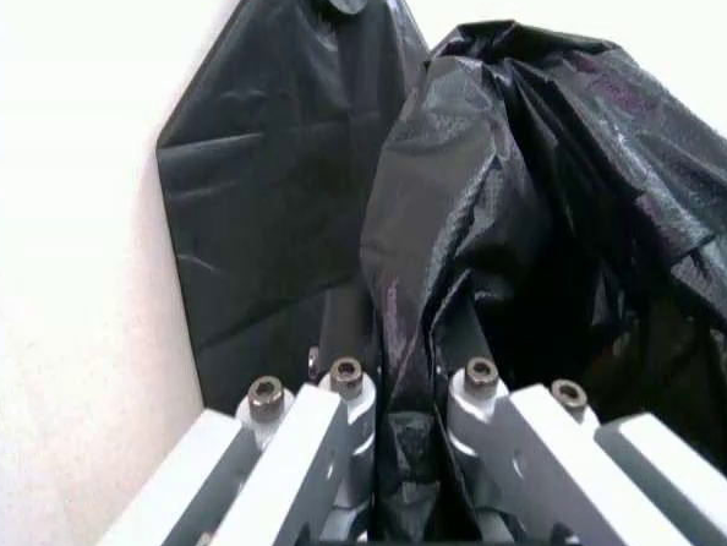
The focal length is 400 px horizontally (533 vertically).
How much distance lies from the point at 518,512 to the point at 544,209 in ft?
0.258

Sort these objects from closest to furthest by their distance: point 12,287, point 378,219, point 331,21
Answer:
point 378,219, point 12,287, point 331,21

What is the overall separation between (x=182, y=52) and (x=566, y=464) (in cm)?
30.8

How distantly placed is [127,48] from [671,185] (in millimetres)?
304

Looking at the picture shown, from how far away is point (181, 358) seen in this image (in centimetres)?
33.4

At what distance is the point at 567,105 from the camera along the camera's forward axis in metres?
0.132

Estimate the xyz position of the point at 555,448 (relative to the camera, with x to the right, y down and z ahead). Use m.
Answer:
(0.031, 0.022, 0.065)

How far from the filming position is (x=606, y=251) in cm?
13.5

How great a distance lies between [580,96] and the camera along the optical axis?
135 millimetres

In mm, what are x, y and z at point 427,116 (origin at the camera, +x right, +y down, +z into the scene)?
(19, -35, 119)

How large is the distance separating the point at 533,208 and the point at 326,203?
25.3 cm

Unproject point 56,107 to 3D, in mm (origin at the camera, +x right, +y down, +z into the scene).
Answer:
(-195, -79, 247)

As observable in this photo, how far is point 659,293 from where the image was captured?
12.7 cm

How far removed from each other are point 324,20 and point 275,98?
6.3cm

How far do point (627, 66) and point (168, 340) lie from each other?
326 mm

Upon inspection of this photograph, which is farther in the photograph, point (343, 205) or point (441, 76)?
point (343, 205)

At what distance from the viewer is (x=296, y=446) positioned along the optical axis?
7.2cm

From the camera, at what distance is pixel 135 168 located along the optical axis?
0.282m

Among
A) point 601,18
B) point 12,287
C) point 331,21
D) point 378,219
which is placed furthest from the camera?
point 601,18

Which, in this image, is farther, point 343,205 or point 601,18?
point 601,18

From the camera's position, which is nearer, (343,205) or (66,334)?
(66,334)

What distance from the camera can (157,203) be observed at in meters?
0.295

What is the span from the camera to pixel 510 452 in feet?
0.248
